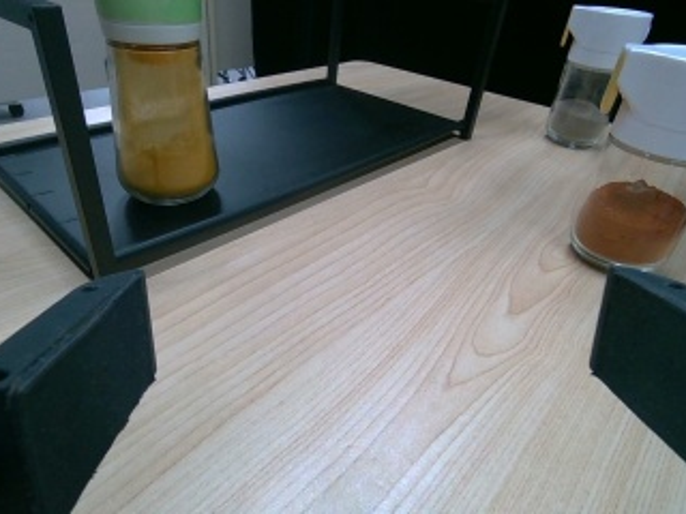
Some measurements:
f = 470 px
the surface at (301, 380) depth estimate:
9 in
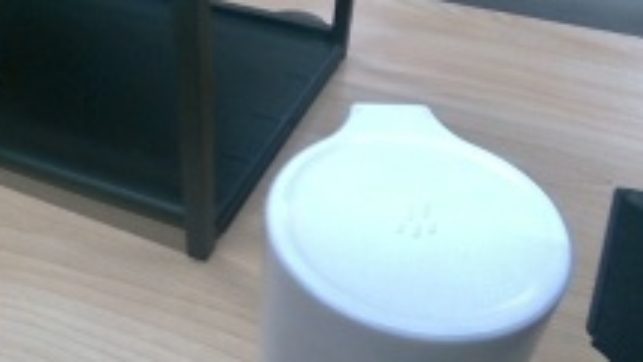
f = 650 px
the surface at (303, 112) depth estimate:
16 in
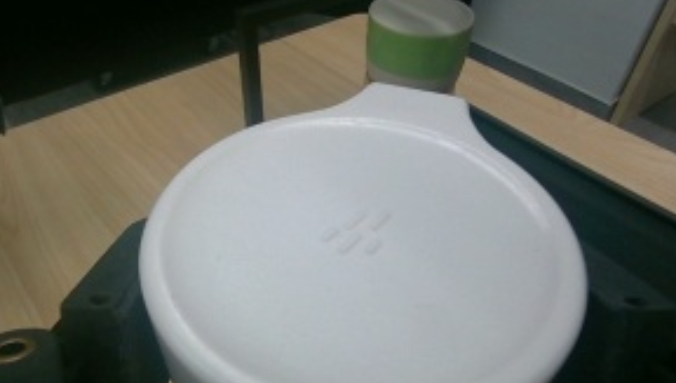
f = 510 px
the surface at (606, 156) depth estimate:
19 in
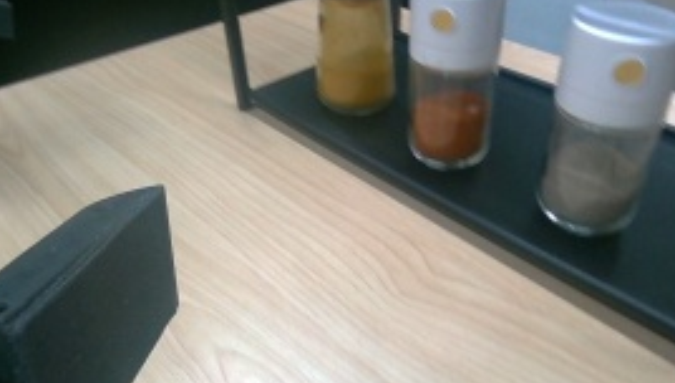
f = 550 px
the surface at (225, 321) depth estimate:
13 in
